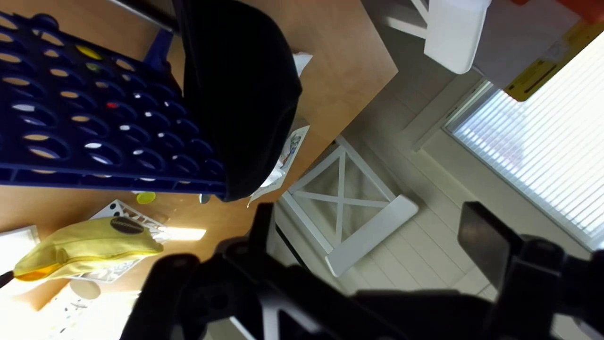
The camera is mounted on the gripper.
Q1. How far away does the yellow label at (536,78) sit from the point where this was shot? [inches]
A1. ~50.0 inches.

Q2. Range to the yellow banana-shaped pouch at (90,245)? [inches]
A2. ~21.8 inches.

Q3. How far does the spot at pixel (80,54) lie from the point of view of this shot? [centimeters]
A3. ~31.1 centimeters.

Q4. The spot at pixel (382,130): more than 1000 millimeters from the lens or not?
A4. Yes.

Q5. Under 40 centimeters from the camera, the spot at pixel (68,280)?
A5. No.

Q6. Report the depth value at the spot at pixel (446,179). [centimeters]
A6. ~142.2 centimeters.

